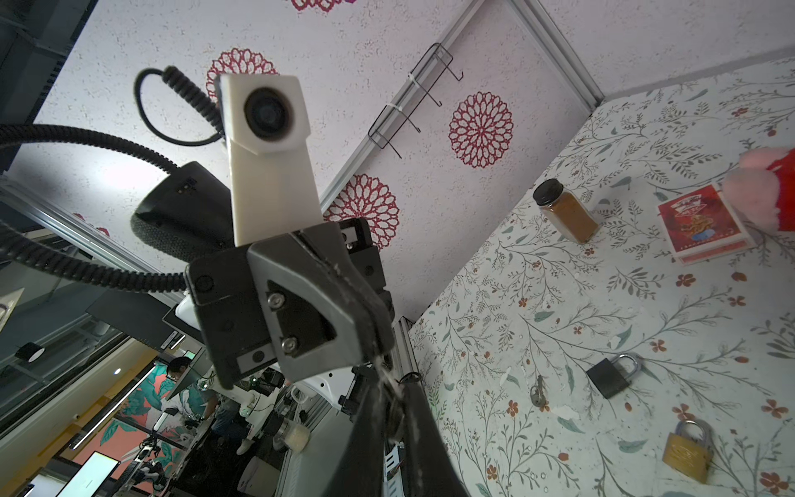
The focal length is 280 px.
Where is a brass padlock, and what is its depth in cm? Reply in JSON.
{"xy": [688, 456], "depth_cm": 23.0}
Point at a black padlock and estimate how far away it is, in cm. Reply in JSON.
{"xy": [605, 375], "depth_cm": 30.9}
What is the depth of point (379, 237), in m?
0.744
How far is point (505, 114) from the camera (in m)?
0.708
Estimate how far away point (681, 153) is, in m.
0.409
